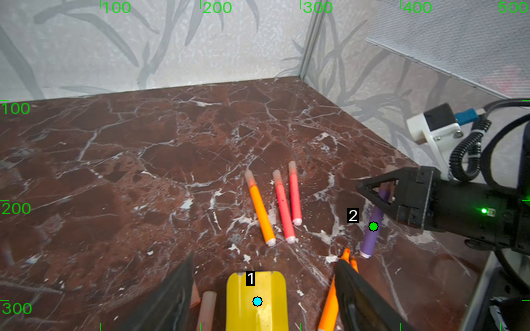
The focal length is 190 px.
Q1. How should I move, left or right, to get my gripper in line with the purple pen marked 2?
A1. right

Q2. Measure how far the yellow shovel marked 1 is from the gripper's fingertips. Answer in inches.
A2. 6.3 in

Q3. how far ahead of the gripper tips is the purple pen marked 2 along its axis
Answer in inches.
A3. 5.8 in

